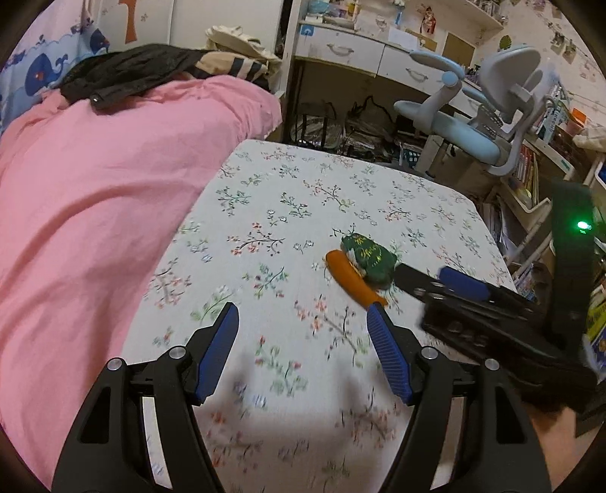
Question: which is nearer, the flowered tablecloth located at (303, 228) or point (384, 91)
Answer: The flowered tablecloth located at (303, 228) sits closer.

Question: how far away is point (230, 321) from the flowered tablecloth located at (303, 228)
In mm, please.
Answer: approx 181 mm

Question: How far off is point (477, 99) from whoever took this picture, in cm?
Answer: Depth: 64.8 cm.

